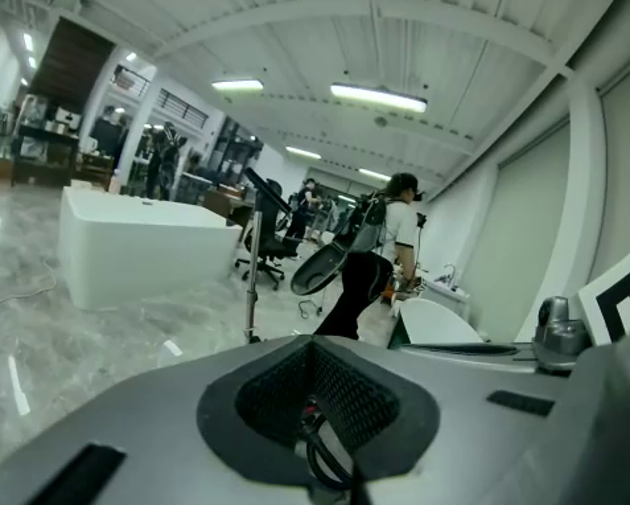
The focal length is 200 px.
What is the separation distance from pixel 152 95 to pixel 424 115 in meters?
4.73

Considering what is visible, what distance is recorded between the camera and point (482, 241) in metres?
2.06

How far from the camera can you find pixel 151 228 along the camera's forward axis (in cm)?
103.8

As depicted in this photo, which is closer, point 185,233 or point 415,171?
point 185,233

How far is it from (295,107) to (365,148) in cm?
190.7

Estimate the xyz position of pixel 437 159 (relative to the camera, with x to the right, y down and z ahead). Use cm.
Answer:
(246.7, -181.8, 337.9)

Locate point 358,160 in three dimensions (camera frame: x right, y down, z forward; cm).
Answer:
(113.2, -234.5, 474.5)

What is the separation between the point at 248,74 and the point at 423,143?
11.067 feet

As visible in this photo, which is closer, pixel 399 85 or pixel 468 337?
pixel 468 337

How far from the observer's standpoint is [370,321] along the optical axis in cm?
242.2

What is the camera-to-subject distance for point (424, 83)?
1.68 m

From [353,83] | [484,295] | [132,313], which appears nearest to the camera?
[132,313]

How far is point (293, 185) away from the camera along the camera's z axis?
488.6 centimetres

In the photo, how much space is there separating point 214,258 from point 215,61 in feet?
11.42

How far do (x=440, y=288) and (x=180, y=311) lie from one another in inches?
88.90

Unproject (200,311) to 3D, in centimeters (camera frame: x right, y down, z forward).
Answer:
(-85.6, 45.3, 135.2)

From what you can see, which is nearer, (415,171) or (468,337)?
(468,337)

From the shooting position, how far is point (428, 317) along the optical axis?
1398 millimetres

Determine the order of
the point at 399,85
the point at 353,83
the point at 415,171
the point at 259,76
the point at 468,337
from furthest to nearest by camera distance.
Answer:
the point at 415,171 → the point at 259,76 → the point at 353,83 → the point at 399,85 → the point at 468,337

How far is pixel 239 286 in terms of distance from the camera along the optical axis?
2.00 metres

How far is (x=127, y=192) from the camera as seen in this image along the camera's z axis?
9.664ft

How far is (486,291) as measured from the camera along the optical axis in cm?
165.4

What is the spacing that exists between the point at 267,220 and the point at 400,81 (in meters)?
2.32
